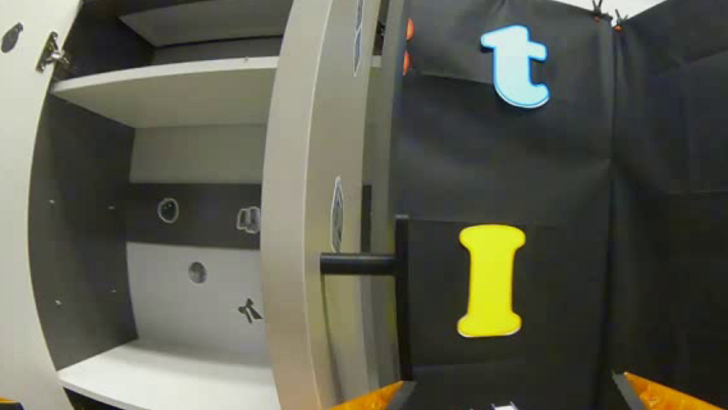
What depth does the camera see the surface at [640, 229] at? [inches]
32.9 in
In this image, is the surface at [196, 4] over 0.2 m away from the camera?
Yes
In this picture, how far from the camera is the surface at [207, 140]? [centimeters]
66.4 cm
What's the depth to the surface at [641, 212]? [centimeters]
83.6 cm
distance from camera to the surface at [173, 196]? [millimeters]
662 mm
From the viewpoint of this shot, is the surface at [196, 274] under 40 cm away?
No
